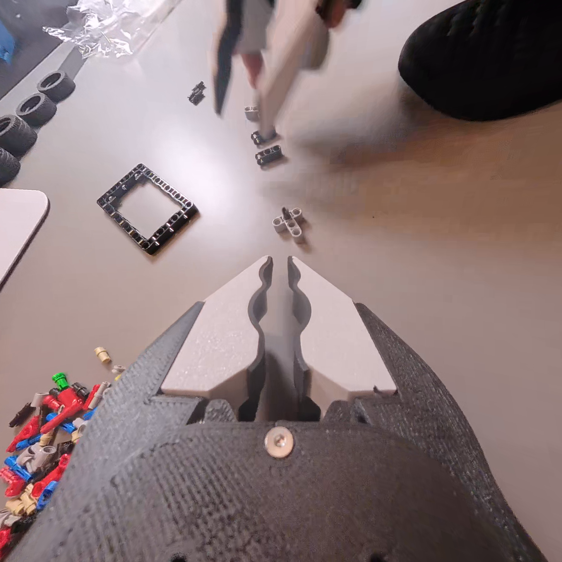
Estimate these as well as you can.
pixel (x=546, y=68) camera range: 0.164m
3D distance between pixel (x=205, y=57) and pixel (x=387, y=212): 0.306m
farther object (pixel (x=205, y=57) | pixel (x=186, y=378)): pixel (x=205, y=57)
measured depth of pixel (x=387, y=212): 0.169m
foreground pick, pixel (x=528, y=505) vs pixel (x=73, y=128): pixel (x=528, y=505)
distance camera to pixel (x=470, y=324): 0.134m
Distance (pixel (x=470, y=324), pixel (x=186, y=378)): 0.151m
